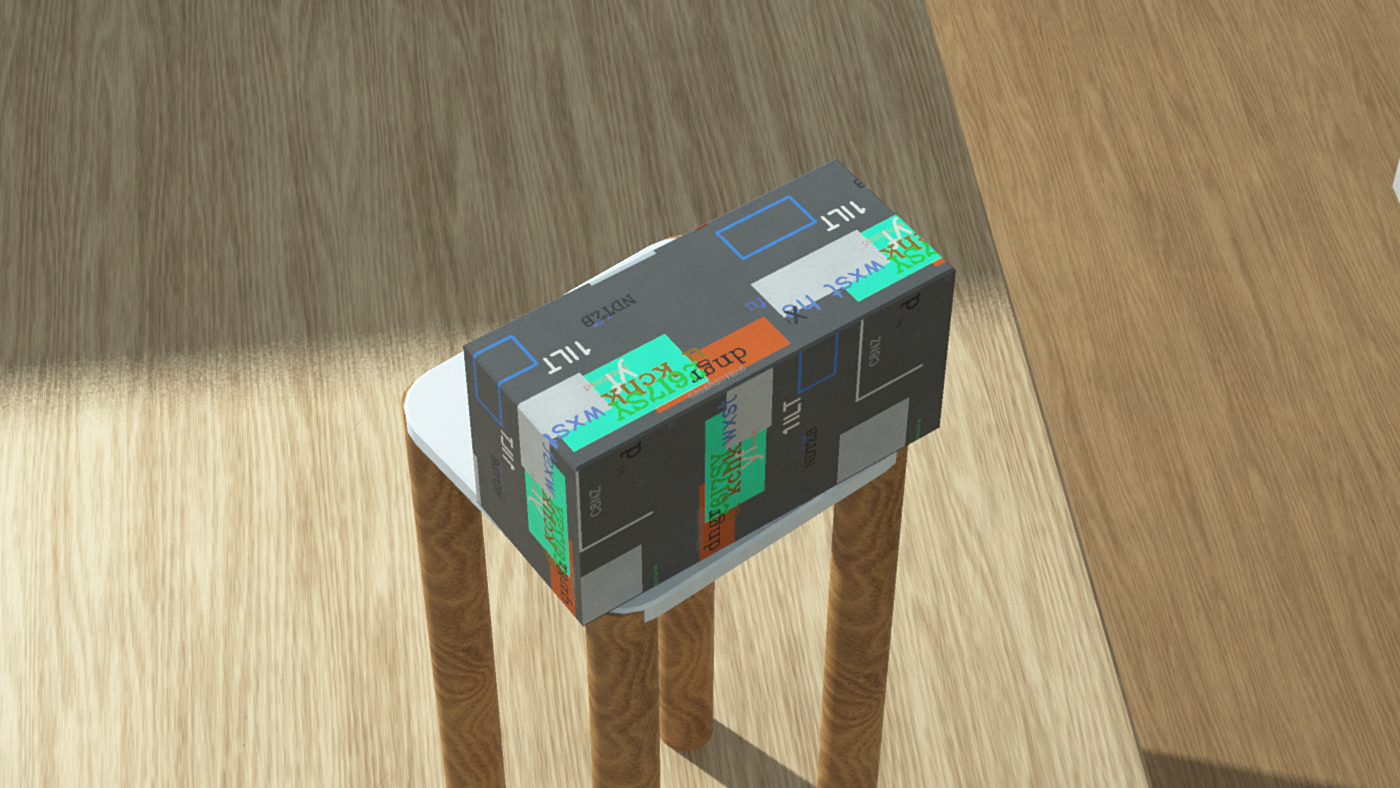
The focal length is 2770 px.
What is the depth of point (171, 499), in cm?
112.4
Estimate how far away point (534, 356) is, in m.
0.74
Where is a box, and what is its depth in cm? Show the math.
Pixel: (708, 387)
Opposite edges: (483, 508), (938, 254)
Apparent size = sqrt((938 - 483)**2 + (508 - 254)**2) = 521 px
True size ~ 14.7 cm
Distance = focal length * true size / apparent size = 2770 * 14.7 / 521 = 78.2 cm
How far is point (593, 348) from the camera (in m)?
0.74
